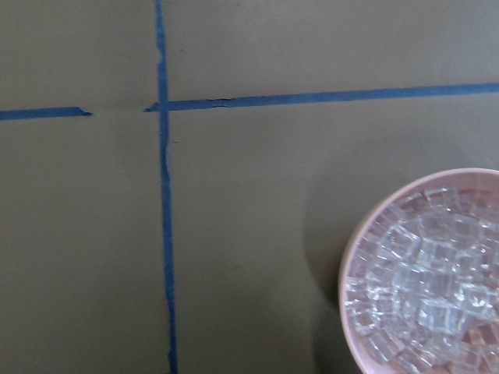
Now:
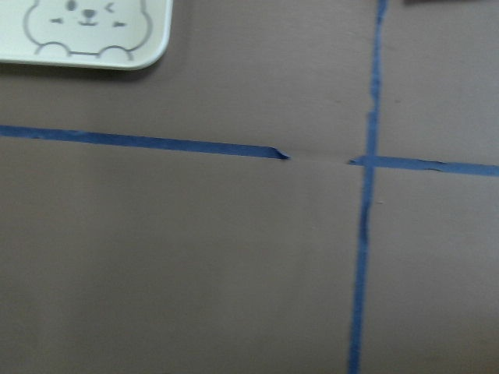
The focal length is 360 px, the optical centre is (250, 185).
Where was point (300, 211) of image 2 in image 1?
[107, 158]
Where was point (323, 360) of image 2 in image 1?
[143, 280]
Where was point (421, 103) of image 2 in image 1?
[203, 48]
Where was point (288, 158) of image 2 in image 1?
[91, 114]
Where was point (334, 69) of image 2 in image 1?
[122, 29]
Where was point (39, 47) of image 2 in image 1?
out of view
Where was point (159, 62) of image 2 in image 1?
out of view
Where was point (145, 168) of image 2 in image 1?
out of view
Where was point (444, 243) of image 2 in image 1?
[236, 169]
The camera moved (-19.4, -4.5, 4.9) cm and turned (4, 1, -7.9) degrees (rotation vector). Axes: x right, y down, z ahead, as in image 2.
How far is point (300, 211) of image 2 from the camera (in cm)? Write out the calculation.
In image 1: (107, 158)
Lens distortion: small
Without the rotation = (107, 158) rotated by (-4, -1, 7.9) degrees = (104, 163)
Disparity in x = 104 - 300 = -196 px
Pixels from centre = 104 - 250 = -146 px
Depth = (focal length * move right - pixels from centre * move ahead) / disparity = (360 * (-19.4) - (-146) * 4.9) / (-196) = (-6984 - (-715.4)) / (-196) = -6268.6 / (-196) = 32.0 cm
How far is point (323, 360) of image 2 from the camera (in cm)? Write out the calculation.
In image 1: (143, 280)
Lens distortion: small
Without the rotation = (143, 280) rotated by (-4, -1, 7.9) degrees = (120, 291)
Disparity in x = 120 - 323 = -203 px
Pixels from centre = 120 - 250 = -130 px
Depth = (focal length * move right - pixels from centre * move ahead) / disparity = (360 * (-19.4) - (-130) * 4.9) / (-203) = (-6984 - (-637)) / (-203) = -6347 / (-203) = 31.3 cm
